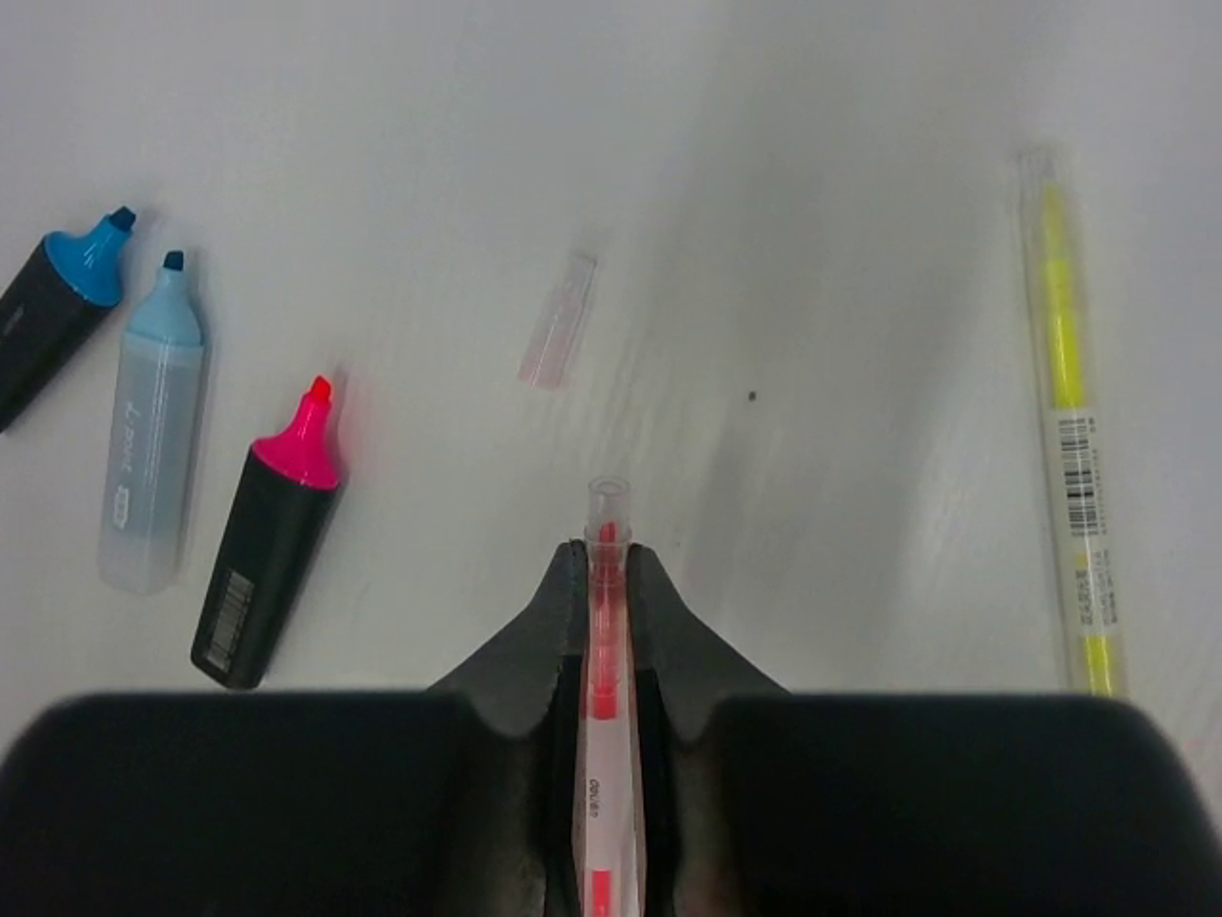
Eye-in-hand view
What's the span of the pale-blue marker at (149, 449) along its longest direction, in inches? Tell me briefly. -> Looks like 4.1 inches.
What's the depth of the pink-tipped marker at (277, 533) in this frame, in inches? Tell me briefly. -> It's about 8.0 inches away.
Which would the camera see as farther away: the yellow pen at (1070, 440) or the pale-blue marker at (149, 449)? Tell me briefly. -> Looks like the pale-blue marker.
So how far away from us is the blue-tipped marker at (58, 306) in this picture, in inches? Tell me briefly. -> That's 8.5 inches.
